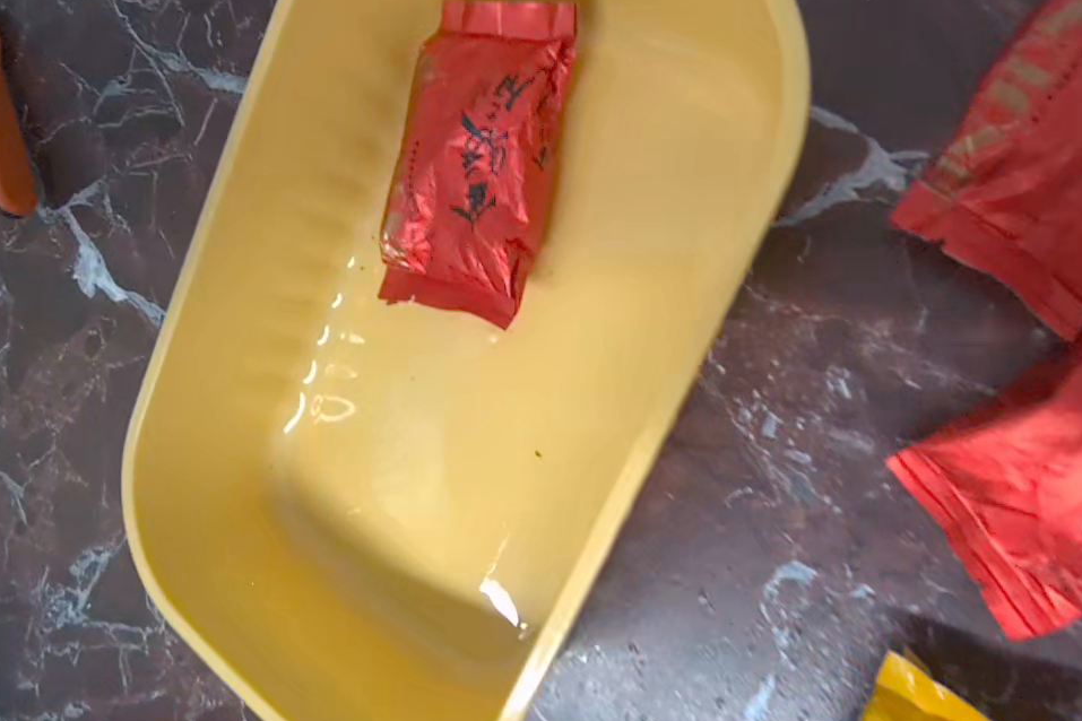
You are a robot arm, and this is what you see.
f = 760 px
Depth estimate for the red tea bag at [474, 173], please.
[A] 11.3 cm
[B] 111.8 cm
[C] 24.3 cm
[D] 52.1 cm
C
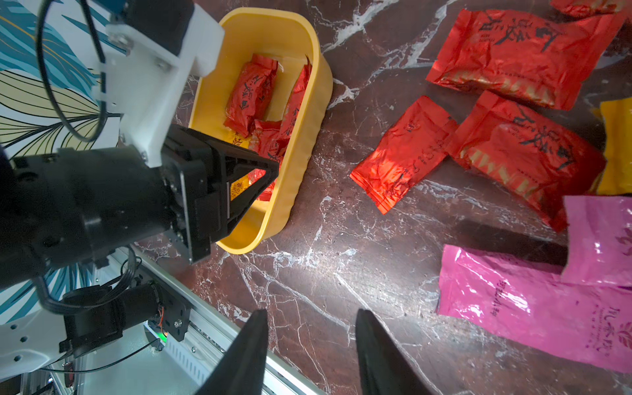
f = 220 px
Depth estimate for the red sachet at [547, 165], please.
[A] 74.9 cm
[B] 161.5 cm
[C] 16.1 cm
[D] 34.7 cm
C
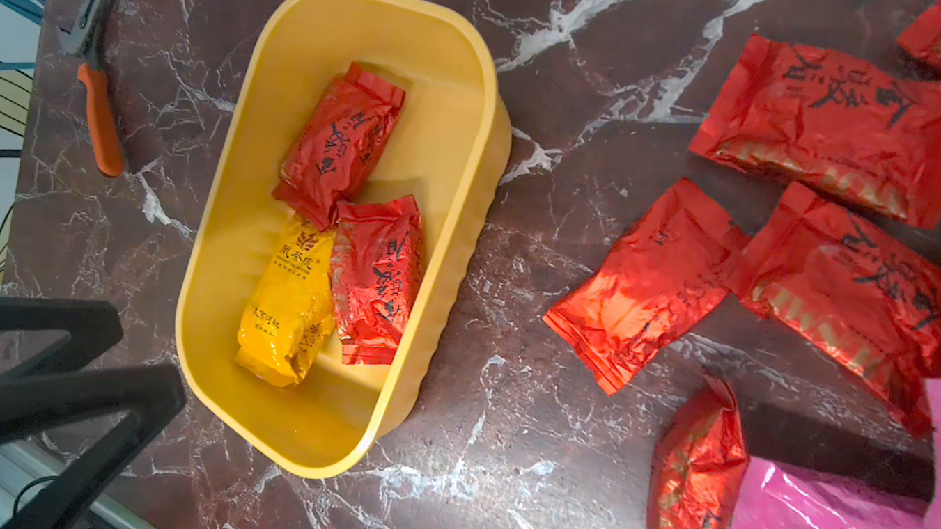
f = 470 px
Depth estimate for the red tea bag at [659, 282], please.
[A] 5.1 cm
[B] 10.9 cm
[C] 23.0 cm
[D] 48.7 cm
C
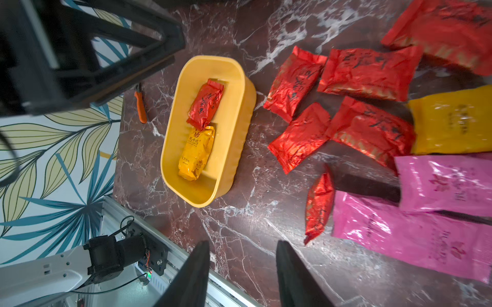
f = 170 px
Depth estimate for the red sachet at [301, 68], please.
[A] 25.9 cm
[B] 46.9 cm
A
